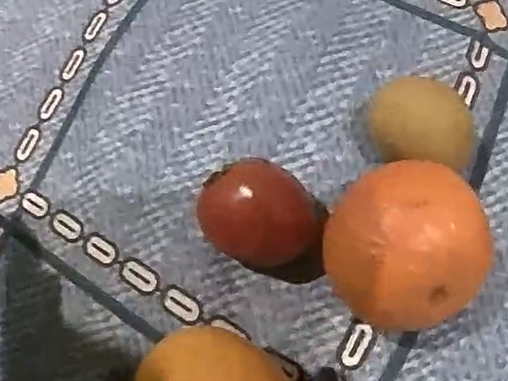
**From the viewpoint of someone facing the lens, which side is the yellow-green fruit @ (423, 121) on when compared to the red tomato @ (258, 212), right or left? Answer in JSON.**
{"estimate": "left"}

**Going straight to the yellow-green fruit @ (423, 121) from the red tomato @ (258, 212), does the wrist move toward the image's left or right side? Answer in JSON.**
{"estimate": "right"}

